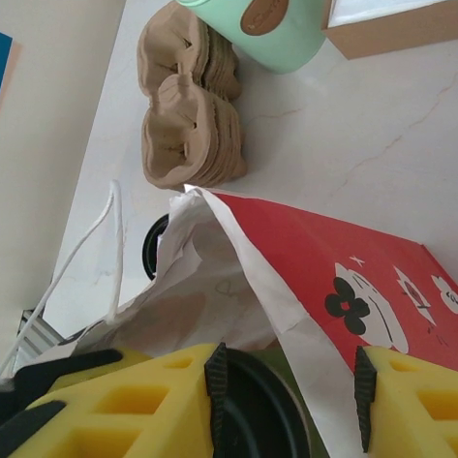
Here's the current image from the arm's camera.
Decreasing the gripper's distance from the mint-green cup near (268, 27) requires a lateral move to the left.
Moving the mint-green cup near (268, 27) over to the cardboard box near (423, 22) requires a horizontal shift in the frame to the right.
